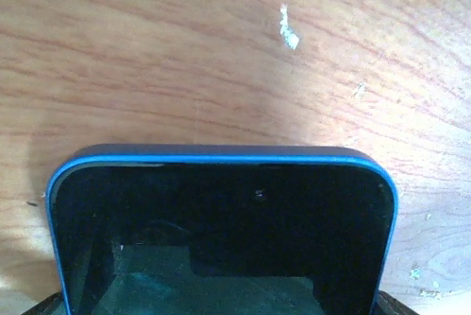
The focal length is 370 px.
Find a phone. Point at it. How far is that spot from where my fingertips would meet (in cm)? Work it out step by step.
Where the fingertips would meet: at (217, 314), depth ≈ 9.5 cm
Phone: at (220, 268), depth ≈ 8.3 cm
Forward = object depth − fingertip depth = 8.3 − 9.5 = -1.2 cm
Right of the fingertips ≈ 0.0 cm
Down from the fingertips ≈ -1.5 cm
Distance = √(forward² + right² + down²) = √((-1.2)² + 0.0² + (-1.5)²) = 1.9 cm
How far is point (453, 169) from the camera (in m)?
0.155
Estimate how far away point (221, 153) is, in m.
0.074
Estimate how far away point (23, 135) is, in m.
0.072
